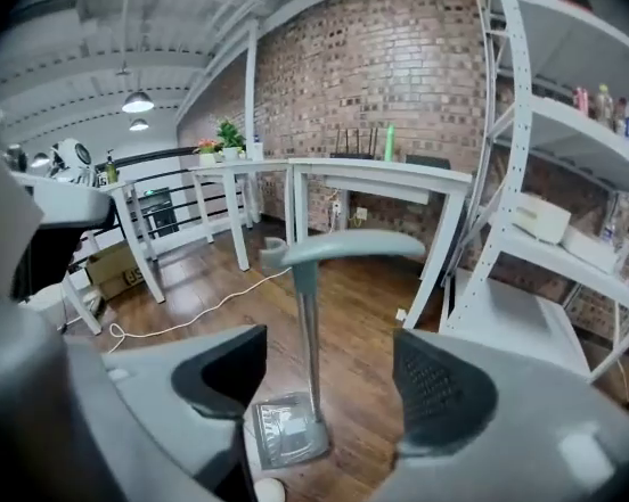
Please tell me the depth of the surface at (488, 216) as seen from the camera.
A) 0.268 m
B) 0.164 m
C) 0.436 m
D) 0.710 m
C)
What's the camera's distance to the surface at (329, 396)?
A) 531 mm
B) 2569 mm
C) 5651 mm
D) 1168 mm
A)
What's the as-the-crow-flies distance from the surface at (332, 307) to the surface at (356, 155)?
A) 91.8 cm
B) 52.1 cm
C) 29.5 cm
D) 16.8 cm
A)
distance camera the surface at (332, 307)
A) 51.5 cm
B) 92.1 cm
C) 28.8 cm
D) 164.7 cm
B)
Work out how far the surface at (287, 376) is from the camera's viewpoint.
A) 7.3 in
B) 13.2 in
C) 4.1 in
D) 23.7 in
D)
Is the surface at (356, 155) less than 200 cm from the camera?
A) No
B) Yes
B)
